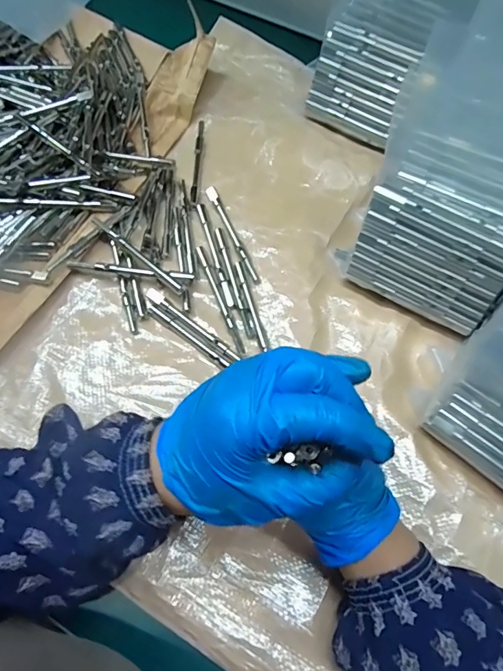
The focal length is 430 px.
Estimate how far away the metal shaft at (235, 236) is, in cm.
40.7
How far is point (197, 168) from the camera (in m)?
0.440
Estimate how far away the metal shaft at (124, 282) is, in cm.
38.4
